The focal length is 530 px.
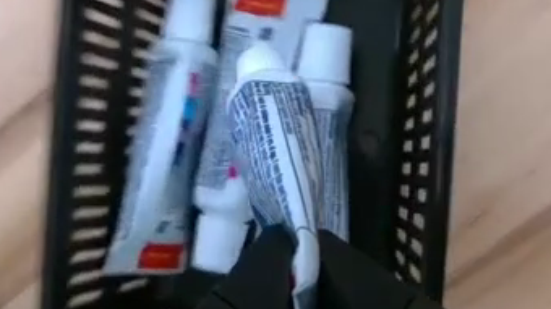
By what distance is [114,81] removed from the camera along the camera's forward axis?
17.1 centimetres

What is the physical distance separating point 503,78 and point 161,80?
0.111 m

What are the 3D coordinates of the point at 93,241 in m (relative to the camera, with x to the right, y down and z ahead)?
(-0.059, 0.028, 0.165)

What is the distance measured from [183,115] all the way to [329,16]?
6.1cm

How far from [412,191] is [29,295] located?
16.3 centimetres

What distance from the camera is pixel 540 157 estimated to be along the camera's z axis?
0.555 feet

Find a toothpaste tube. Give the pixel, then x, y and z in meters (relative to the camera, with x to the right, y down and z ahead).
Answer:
[277,160], at (0.000, 0.001, 0.112)

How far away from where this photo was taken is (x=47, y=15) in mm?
215

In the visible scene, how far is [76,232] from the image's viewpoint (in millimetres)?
159

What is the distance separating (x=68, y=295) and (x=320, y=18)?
0.121 meters

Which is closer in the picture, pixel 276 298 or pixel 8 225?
pixel 276 298

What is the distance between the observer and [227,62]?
180 mm

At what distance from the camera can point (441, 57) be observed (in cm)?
12.8

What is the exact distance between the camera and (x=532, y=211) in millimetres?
169

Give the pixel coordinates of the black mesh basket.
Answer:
(375, 112)

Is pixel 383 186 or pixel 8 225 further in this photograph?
pixel 8 225

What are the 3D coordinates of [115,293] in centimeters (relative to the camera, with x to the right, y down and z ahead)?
(-5.4, 4.7, 17.4)

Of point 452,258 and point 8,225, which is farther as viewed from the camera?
point 8,225

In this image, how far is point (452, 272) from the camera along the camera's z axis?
174 millimetres
